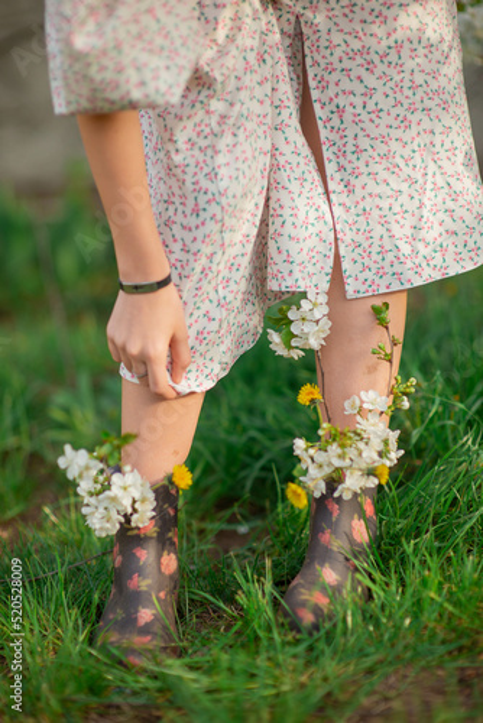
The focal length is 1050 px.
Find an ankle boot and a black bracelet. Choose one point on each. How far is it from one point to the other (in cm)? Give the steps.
Ankle boot: pixel (145, 584), depth ≈ 121.8 cm
Black bracelet: pixel (145, 285), depth ≈ 114.3 cm
Difference across the image ≈ 34.1 cm
Depth difference = 121.8 - 114.3 = 7.5 cm
Total distance = √(difference across the image² + depth difference²) = √(34.1² + 7.5²) = 34.9 cm
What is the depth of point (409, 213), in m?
1.227
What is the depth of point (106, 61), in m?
1.049
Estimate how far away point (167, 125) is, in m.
1.164
